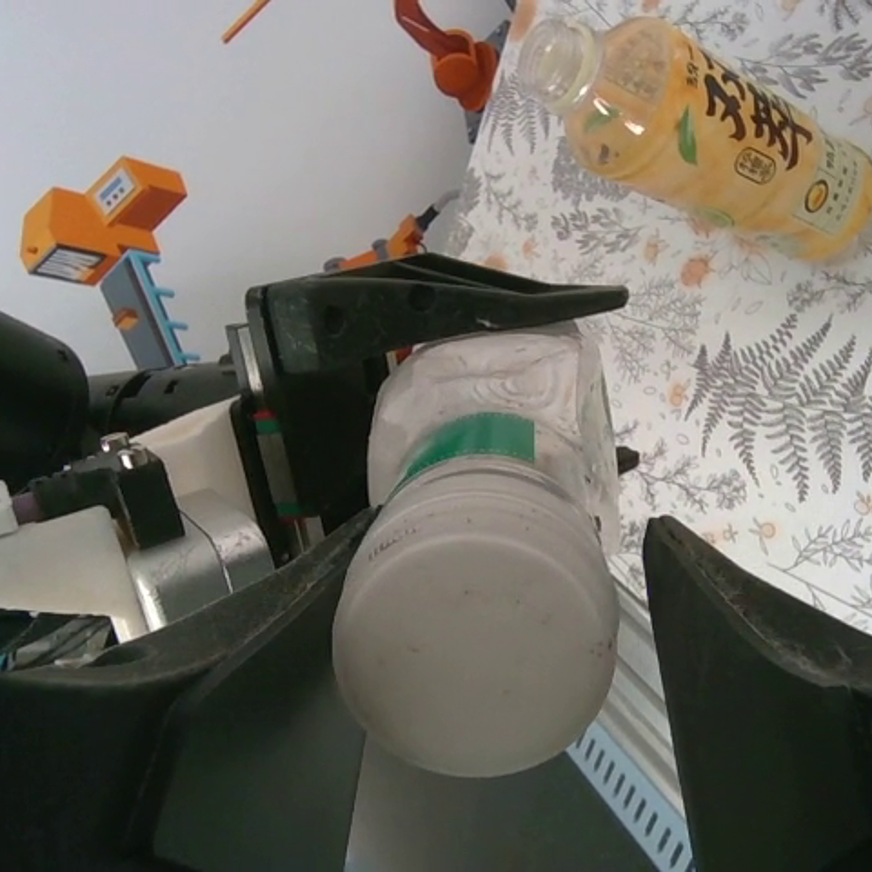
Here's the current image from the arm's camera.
(1) Suppose the white cap at column 475, row 640 stays put and the tall bottle at column 663, row 122 is blown toward it. Would the tall bottle at column 663, row 122 drift to the right in the photo? Format: JSON
Solution: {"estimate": "no"}
(2) If the gripper always grabs whichever remaining object is closest to the camera, would it grab the tall bottle at column 663, row 122 later than the white cap at column 475, row 640? Format: JSON
Solution: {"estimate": "yes"}
(3) When a scanner sweeps this picture from top to bottom, does it reach the tall bottle at column 663, row 122 later than the white cap at column 475, row 640? Format: JSON
Solution: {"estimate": "no"}
(4) Would choosing the white cap at column 475, row 640 be an error if the request was for whichever of the white cap at column 475, row 640 and the tall bottle at column 663, row 122 is further left in the image? Format: JSON
Solution: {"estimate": "no"}
(5) In a camera frame with z pointing forward, is the z-offset from the white cap at column 475, row 640 to the tall bottle at column 663, row 122 positive or negative? Format: JSON
Solution: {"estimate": "positive"}
